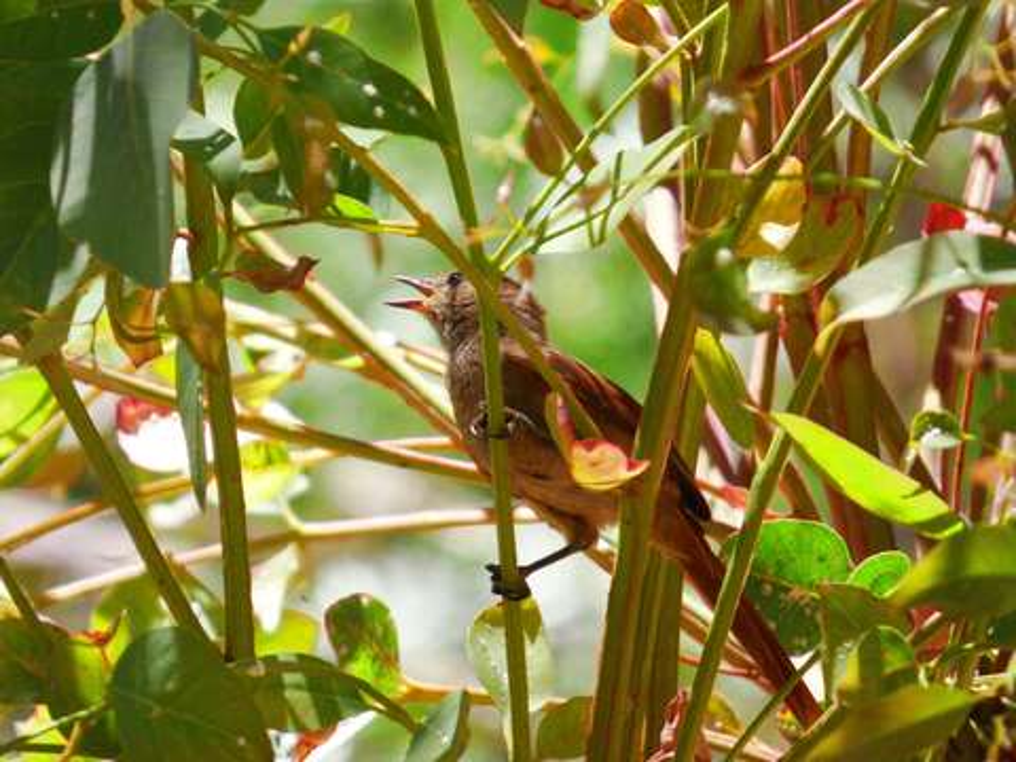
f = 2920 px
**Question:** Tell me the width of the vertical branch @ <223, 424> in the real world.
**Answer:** approximately 0.3 inches

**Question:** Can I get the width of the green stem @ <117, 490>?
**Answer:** approximately 0.3 inches

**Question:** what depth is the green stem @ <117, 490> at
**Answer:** approximately 33.2 inches

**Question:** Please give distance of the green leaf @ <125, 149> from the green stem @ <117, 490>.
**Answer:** approximately 5.6 inches

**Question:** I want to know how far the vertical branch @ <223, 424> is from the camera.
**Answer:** approximately 32.6 inches

